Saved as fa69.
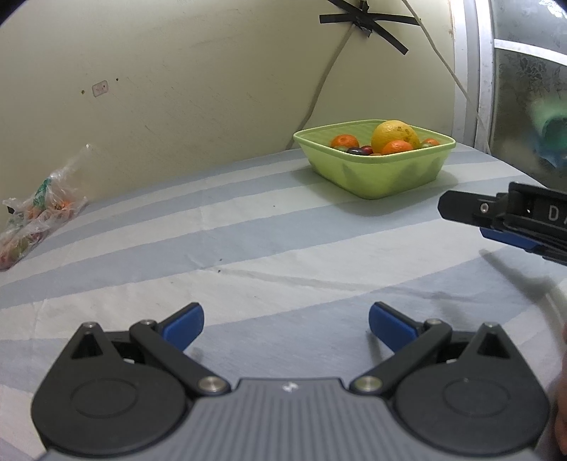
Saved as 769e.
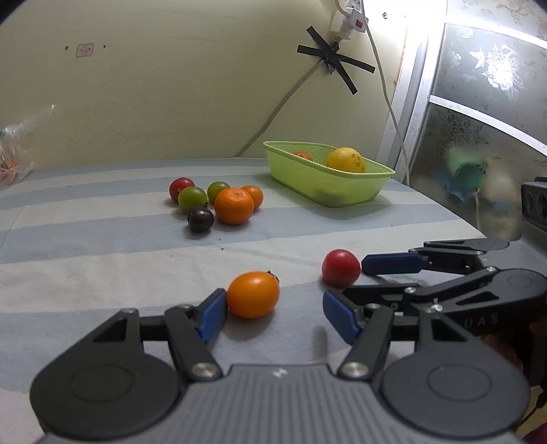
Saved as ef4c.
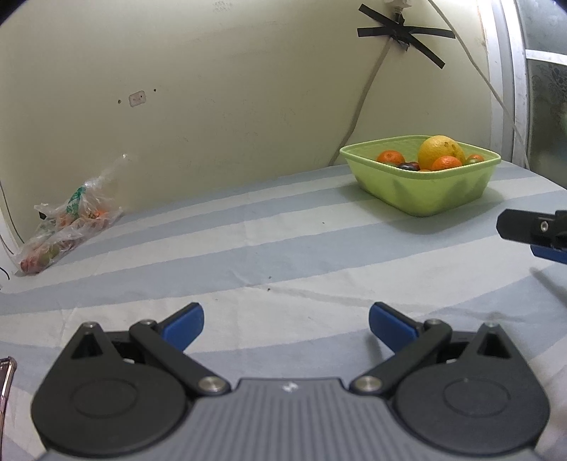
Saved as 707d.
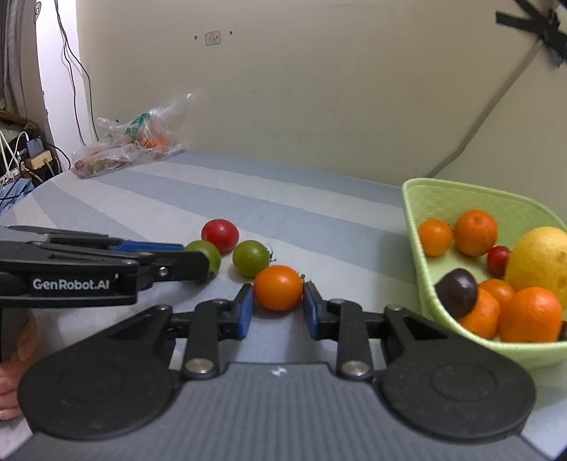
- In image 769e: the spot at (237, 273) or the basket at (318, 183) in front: The spot at (237, 273)
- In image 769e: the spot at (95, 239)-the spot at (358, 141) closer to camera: The spot at (95, 239)
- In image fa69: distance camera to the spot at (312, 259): 8 in
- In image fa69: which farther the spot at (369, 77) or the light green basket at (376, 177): The spot at (369, 77)
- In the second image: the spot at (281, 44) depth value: 16 in
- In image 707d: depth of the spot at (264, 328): 6 in
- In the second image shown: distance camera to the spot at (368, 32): 14 in
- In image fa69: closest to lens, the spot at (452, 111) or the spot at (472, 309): The spot at (472, 309)
